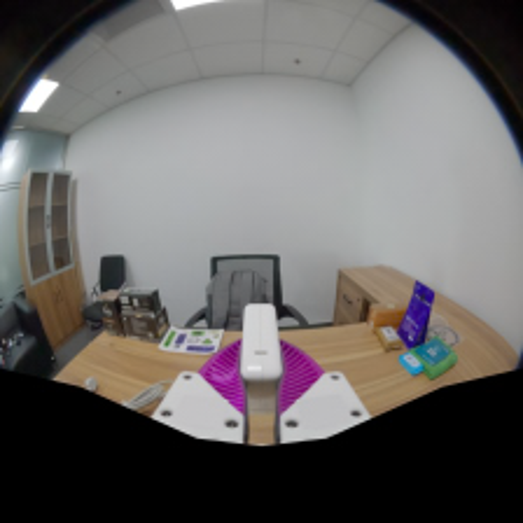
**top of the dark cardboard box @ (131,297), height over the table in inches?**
6.5 in

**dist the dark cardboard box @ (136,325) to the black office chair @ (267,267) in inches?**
31.9 in

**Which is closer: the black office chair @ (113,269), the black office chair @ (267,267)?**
the black office chair @ (267,267)

